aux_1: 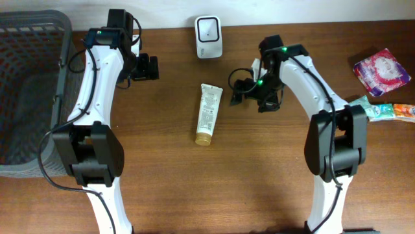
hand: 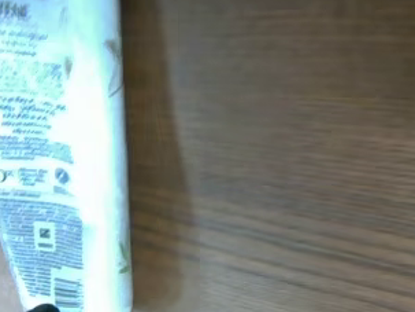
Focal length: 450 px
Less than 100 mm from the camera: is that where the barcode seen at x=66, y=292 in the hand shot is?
No
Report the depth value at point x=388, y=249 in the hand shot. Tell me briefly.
It's 152 mm away.
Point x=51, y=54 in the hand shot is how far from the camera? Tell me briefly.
That's 165 mm.
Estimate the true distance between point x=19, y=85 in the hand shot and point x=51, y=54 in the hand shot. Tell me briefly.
It comes to 19 mm.
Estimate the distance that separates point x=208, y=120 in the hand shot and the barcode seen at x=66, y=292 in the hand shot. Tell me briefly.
That's roughly 104 mm.
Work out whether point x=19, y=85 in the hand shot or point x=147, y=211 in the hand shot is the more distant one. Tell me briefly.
The farther one is point x=147, y=211 in the hand shot.
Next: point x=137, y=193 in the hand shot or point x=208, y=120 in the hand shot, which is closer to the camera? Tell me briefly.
Closer: point x=208, y=120 in the hand shot
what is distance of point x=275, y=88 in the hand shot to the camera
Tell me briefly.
Around 148 mm.
